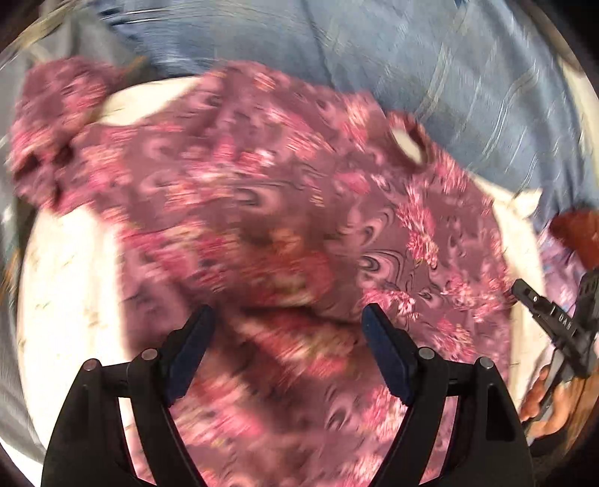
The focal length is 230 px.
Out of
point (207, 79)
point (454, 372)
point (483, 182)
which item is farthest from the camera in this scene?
point (483, 182)

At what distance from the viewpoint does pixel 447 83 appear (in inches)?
7.83

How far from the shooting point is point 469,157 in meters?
0.27

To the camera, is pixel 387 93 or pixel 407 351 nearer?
pixel 407 351

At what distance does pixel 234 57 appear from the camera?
0.20 metres

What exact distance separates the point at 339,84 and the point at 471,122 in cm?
21.3

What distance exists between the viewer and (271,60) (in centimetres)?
20.3

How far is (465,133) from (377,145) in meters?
0.18

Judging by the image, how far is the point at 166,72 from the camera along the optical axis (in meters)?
0.20

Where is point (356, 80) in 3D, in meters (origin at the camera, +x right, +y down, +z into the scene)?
(0.077, -0.201, 0.220)

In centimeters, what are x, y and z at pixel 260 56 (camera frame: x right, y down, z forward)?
(-3.9, -22.0, 19.8)

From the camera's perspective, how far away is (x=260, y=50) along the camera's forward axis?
0.632ft

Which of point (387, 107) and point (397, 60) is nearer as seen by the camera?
point (397, 60)

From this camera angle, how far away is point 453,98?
213 millimetres

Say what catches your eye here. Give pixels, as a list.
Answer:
- maroon floral garment (300, 210)

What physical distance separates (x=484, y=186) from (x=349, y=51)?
0.33 metres

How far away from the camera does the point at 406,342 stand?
7.6 centimetres

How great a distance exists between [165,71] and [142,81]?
38 millimetres
